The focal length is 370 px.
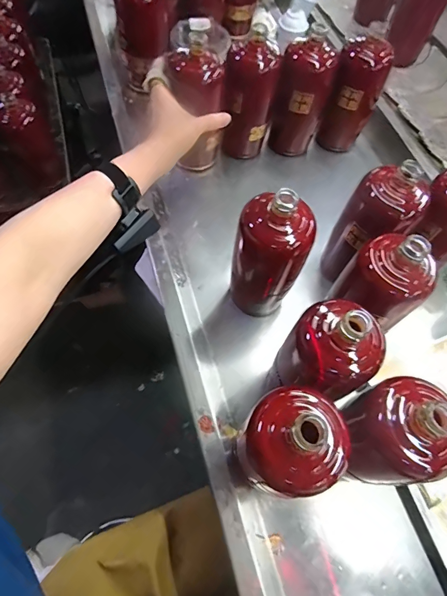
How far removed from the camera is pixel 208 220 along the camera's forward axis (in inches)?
25.98

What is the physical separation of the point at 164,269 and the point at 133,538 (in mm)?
358

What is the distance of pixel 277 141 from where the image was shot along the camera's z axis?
65.6 cm

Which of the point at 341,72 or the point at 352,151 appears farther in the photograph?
the point at 352,151

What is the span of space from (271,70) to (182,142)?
0.186 m

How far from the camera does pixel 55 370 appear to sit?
1.094 m

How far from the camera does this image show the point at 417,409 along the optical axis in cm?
29.2

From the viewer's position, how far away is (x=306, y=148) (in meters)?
0.674

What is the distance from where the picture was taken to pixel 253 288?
473mm

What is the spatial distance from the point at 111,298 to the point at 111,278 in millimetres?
63

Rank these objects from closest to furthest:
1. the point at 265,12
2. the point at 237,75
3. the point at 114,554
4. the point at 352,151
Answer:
1. the point at 114,554
2. the point at 237,75
3. the point at 352,151
4. the point at 265,12

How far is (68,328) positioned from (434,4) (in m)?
1.131

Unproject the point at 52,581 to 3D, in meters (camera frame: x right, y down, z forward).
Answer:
(-0.198, 0.328, 0.433)

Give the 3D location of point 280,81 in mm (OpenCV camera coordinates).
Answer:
(89, -336, 580)

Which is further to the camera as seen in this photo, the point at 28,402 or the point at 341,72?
the point at 28,402

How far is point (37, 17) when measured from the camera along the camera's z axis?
109.0cm

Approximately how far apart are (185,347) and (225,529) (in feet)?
0.679

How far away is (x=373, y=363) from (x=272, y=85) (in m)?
0.454

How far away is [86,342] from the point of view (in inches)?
44.45

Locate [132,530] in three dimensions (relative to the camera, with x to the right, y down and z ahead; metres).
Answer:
(-0.120, 0.306, 0.494)

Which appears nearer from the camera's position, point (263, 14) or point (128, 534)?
point (128, 534)

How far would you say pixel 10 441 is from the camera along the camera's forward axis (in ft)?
3.352

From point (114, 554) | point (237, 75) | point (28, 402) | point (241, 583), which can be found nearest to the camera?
point (241, 583)
